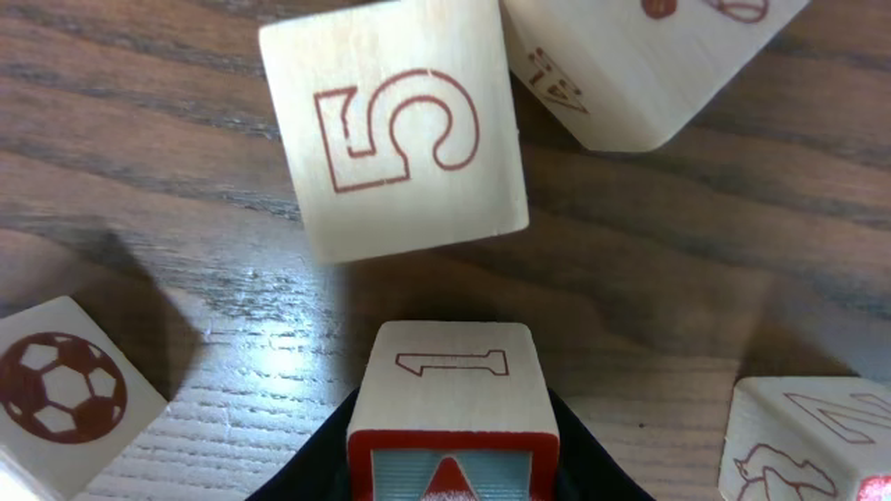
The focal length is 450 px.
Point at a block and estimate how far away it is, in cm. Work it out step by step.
Position in the image: (387, 71)
Edges: (284, 145), (511, 106)
Apparent size = √((511 − 284)² + (145 − 106)²) = 230 px
Real size ≈ 2.8 cm
Depth = focal length × real size ÷ apparent size = 450 × 2.8 ÷ 230 = 5.5 cm
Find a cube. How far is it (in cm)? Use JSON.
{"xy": [623, 61], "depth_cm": 5.5}
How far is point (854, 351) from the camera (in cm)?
9.8
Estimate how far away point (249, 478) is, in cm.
10.1
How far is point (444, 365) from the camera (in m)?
0.08
